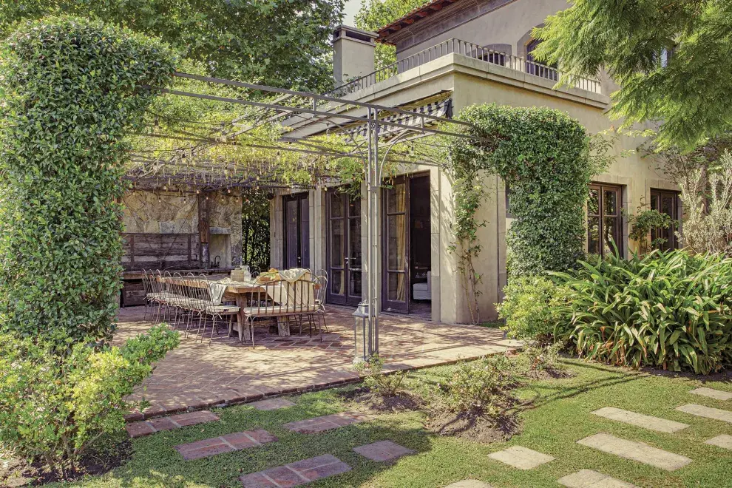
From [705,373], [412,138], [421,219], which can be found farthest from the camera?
[421,219]

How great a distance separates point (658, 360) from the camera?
538 centimetres

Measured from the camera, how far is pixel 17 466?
329 cm

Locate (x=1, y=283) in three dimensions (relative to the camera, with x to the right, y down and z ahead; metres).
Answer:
(-2.39, 0.26, 3.53)

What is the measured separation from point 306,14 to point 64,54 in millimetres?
12255

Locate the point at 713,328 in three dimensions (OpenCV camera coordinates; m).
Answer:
(3.40, 0.83, 5.24)

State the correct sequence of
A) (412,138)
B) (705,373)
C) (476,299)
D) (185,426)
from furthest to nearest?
(476,299) > (412,138) > (705,373) > (185,426)

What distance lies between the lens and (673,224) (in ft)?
41.2

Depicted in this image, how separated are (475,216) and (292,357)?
164 inches

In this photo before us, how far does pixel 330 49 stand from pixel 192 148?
872 centimetres

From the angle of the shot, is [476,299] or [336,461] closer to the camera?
[336,461]

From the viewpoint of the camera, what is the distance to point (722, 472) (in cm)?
307

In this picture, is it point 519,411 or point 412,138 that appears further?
point 412,138

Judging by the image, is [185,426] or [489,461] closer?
[489,461]

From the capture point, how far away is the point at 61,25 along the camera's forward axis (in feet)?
11.7

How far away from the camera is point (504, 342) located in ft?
22.8

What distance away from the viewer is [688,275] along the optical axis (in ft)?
19.8

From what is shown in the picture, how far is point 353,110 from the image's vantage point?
10797 millimetres

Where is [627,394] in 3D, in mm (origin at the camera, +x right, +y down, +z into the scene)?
(2264, 1303, 4645)

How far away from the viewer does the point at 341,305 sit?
11898 mm

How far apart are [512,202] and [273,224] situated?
27.7 ft

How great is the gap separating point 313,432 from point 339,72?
886 centimetres

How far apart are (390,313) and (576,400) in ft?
19.3
